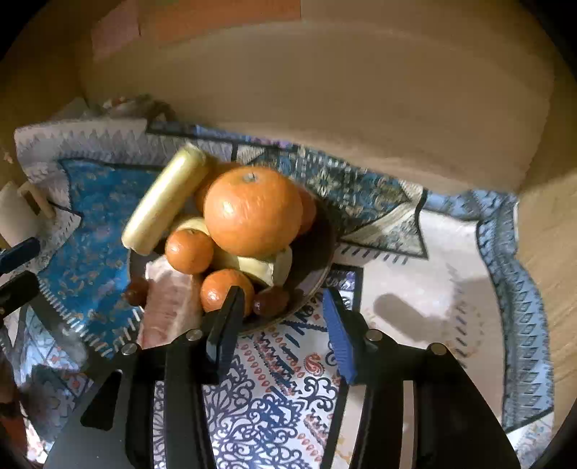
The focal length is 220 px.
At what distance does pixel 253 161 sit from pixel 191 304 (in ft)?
0.638

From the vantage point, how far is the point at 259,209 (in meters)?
0.119

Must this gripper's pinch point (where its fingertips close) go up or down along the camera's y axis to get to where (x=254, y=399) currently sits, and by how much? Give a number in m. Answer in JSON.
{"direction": "down", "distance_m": 0.070}

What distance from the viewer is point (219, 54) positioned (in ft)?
0.627

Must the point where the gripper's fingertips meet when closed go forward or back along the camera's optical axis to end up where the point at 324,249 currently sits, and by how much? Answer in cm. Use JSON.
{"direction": "forward", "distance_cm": 5.0}

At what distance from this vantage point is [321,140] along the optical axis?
249 mm

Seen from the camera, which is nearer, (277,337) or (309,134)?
(277,337)

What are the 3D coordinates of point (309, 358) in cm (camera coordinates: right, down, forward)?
(1.9, 8.4, 13.9)

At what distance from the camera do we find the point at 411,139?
204 millimetres

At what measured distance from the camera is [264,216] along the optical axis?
0.119 meters

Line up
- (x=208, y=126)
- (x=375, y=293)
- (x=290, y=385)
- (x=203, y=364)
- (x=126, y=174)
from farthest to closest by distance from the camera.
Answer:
(x=208, y=126)
(x=126, y=174)
(x=375, y=293)
(x=290, y=385)
(x=203, y=364)

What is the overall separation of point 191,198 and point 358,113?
0.642 ft

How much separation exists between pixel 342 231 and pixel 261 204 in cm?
12.5

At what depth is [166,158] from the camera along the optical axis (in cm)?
24.2

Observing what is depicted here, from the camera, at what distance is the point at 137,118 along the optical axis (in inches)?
8.10

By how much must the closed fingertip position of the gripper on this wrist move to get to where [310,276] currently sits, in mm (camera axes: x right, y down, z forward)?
(20, -8, 36)

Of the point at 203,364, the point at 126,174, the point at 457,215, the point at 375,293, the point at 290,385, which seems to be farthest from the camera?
the point at 126,174

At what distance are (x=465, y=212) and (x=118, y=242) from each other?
0.410m

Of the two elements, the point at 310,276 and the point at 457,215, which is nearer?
the point at 310,276

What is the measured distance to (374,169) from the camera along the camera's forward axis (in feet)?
0.791

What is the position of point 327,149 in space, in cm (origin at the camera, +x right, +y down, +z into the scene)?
(5.5, -11.0, 25.3)

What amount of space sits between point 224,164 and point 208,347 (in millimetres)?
166

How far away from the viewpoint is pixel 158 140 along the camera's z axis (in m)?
0.227

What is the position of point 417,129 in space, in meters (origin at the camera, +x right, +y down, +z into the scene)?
(0.150, -0.122, 0.193)

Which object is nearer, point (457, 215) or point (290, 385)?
point (290, 385)

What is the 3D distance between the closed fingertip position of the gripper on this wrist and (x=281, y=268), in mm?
33

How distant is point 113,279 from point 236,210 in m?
0.175
